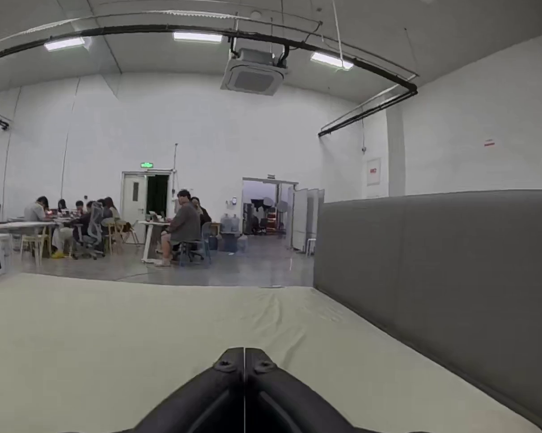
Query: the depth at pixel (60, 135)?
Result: about 567.5 cm
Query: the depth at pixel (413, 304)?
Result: about 72.7 cm
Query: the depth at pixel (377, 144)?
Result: about 792.3 cm
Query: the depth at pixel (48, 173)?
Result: about 557.1 cm
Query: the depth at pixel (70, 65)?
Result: about 510.1 cm
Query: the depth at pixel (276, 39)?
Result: about 343.1 cm
